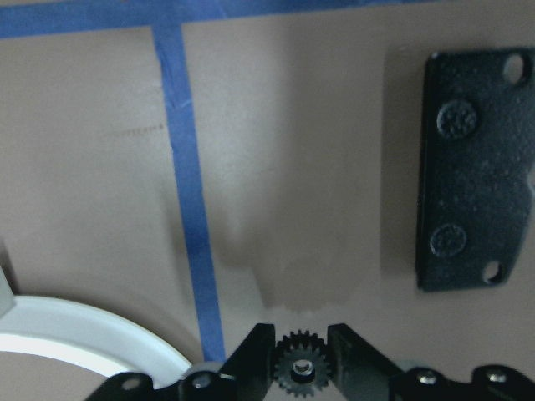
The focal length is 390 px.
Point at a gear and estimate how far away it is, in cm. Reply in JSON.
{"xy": [298, 372], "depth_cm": 11.5}
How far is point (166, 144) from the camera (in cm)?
14.4
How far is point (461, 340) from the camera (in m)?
0.174
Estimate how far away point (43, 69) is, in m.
0.135
